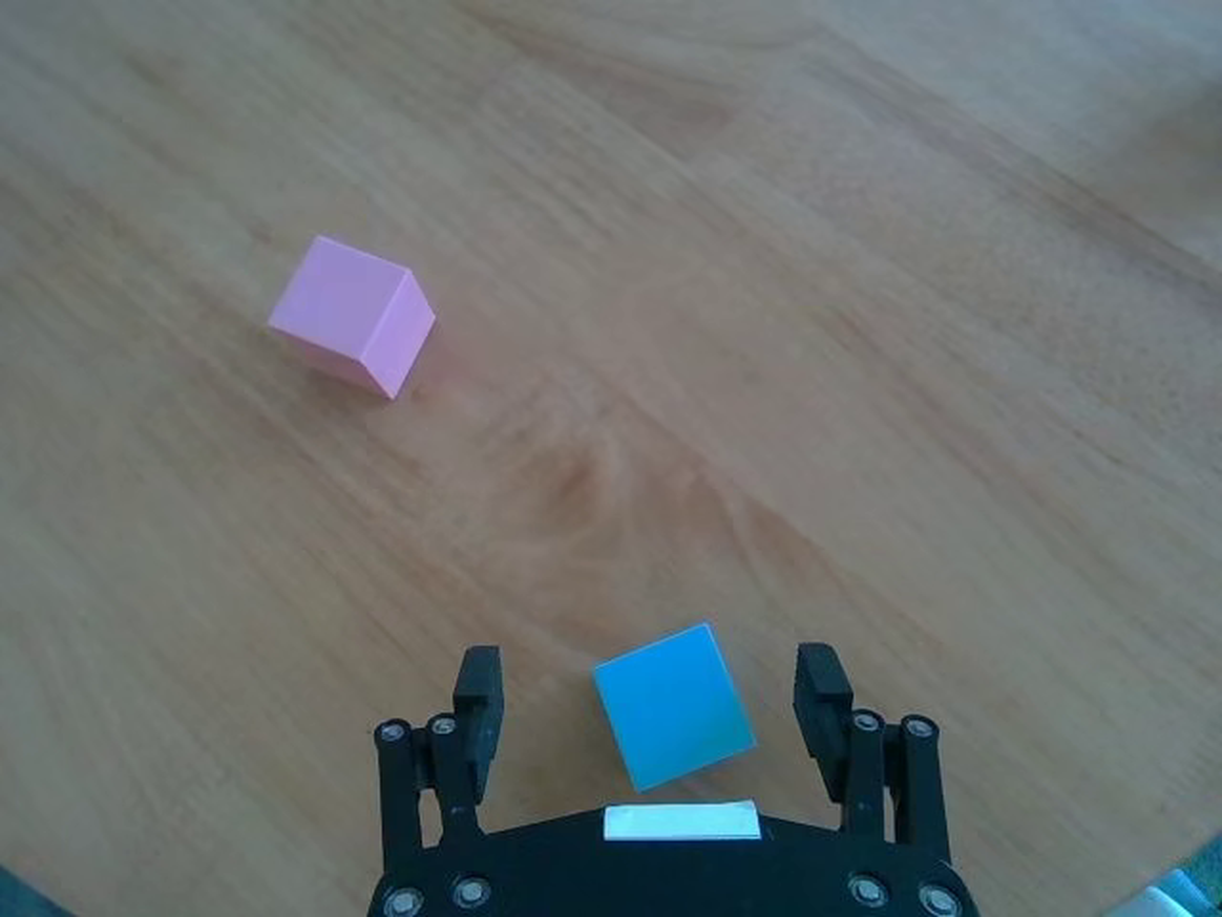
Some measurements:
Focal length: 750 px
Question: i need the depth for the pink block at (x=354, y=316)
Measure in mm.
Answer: 204 mm.

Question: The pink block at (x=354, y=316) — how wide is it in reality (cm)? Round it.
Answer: 4 cm.

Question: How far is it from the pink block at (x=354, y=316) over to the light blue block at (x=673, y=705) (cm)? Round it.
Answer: 13 cm.

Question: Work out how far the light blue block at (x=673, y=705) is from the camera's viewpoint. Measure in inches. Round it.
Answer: 7 in.

